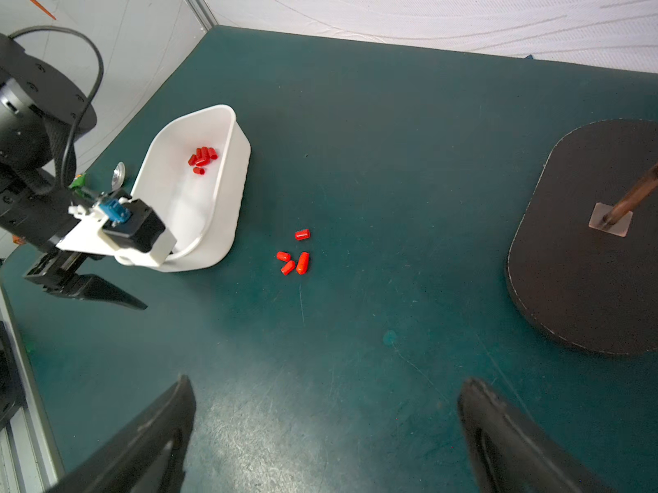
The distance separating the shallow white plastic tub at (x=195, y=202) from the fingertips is 17.5 in.
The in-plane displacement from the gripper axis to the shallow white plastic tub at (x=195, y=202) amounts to 8.5 in to the left and 2.6 in down.
